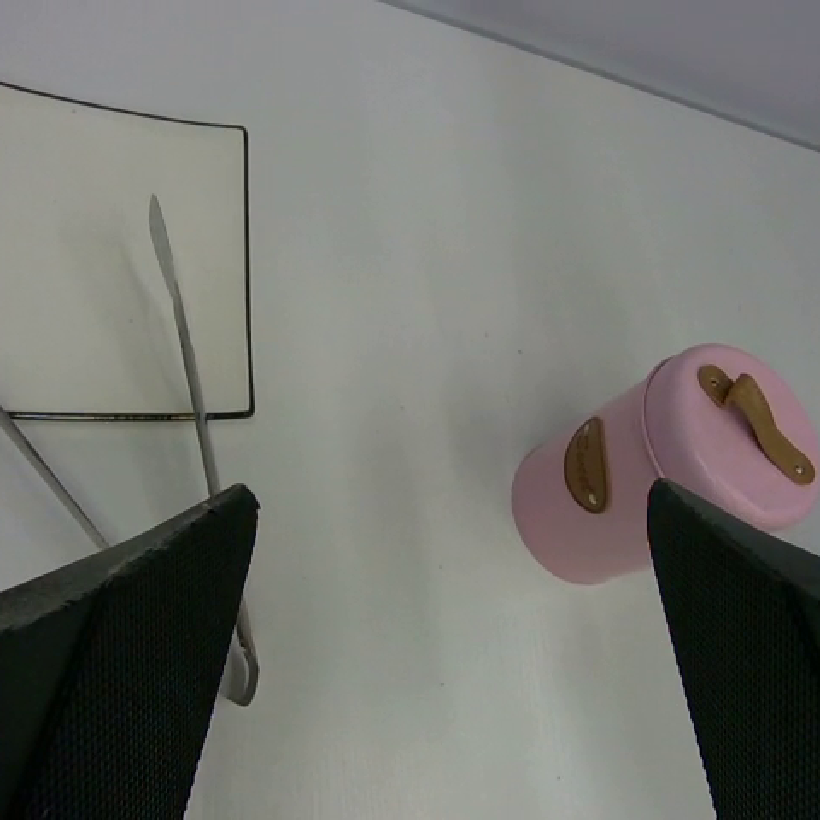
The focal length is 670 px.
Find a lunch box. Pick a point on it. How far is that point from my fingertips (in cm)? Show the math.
Where the fingertips would meet: pixel (444, 496), depth ≈ 14.9 cm
Lunch box: pixel (665, 463), depth ≈ 33.6 cm
Forward = object depth − fingertip depth = 33.6 − 14.9 = 18.7 cm
Right of the fingertips ≈ 10.9 cm
Down from the fingertips ≈ 0.7 cm
Straight-line distance = √(forward² + right² + down²) = √(18.7² + 10.9² + 0.7²) = 21.7 cm
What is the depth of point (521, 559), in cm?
44.5
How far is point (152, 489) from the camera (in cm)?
36.2
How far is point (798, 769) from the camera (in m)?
0.084
